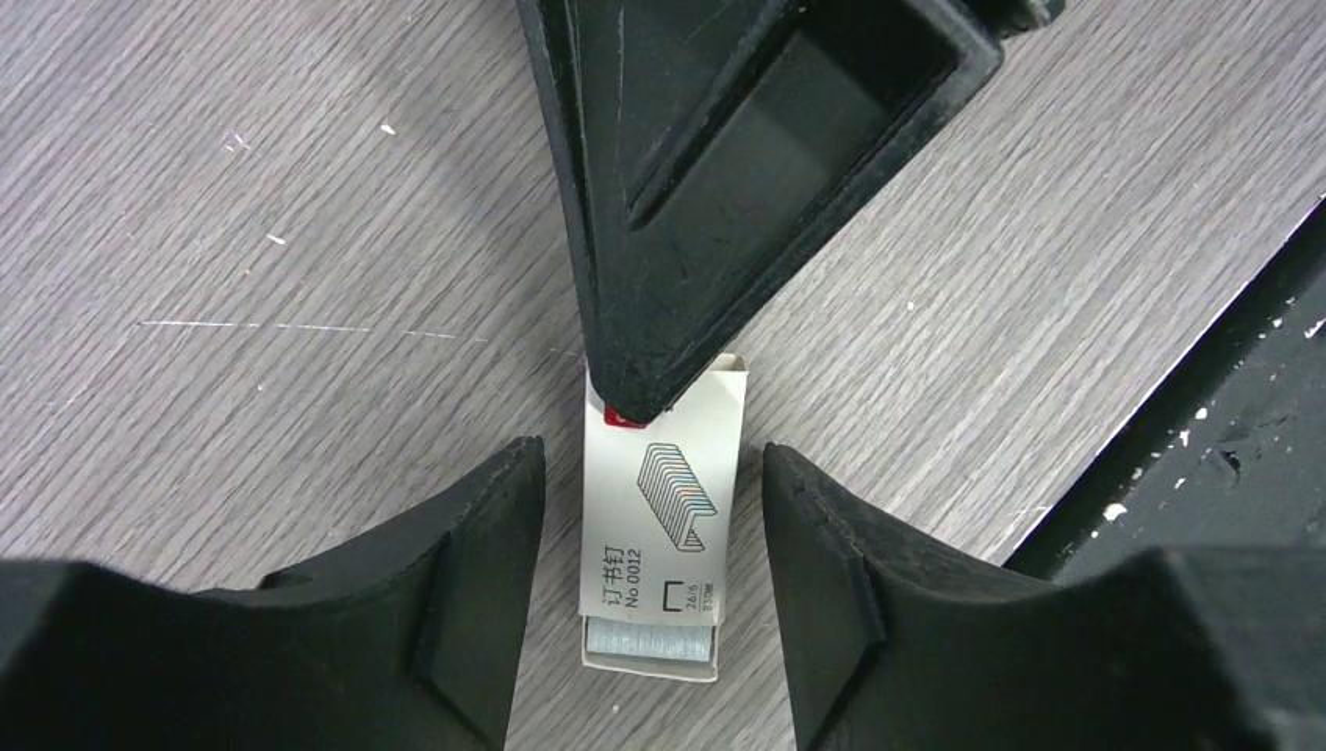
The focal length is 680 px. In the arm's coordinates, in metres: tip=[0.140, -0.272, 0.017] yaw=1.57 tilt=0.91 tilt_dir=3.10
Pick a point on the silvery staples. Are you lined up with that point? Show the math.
Silvery staples: pixel (652, 634)
Spot straight below the gripper: (651, 460)
Gap right in the picture: about 0.001 m
Gap up in the picture: about -0.037 m
Picture right, in the arm's axes = (cos(yaw), sin(yaw)) = (cos(1.57), sin(1.57)) = (0.001, 1.000)
Picture up, in the arm's axes = (-sin(yaw), cos(yaw)) = (-1.000, 0.001)
Move = gap right * picture right + gap up * picture up = 0.001 * (0.001, 1.000) + (-0.037) * (-1.000, 0.001) = (0.037, 0.001) m
Target = tip + move = (0.140, -0.272) + (0.037, 0.001) = (0.177, -0.271) m
Distance to move = sqrt(0.037^2 + 0.001^2) = 0.037 m
Lined up (within 0.02 m)? 0.037 >= 0.02, so no
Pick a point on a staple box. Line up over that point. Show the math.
Staple box: pixel (665, 517)
Spot straight below the gripper: (651, 460)
Gap right in the picture: about 0.003 m
Gap up in the picture: about -0.011 m
Picture right, in the arm's axes = (cos(yaw), sin(yaw)) = (cos(1.57), sin(1.57)) = (0.001, 1.000)
Picture up, in the arm's axes = (-sin(yaw), cos(yaw)) = (-1.000, 0.001)
Move = gap right * picture right + gap up * picture up = 0.003 * (0.001, 1.000) + (-0.011) * (-1.000, 0.001) = (0.011, 0.003) m
Target = tip + move = (0.140, -0.272) + (0.011, 0.003) = (0.151, -0.269) m
Distance to move = sqrt(0.011^2 + 0.003^2) = 0.011 m
Lined up already (within 0.02 m)? 0.011 < 0.02, so yes
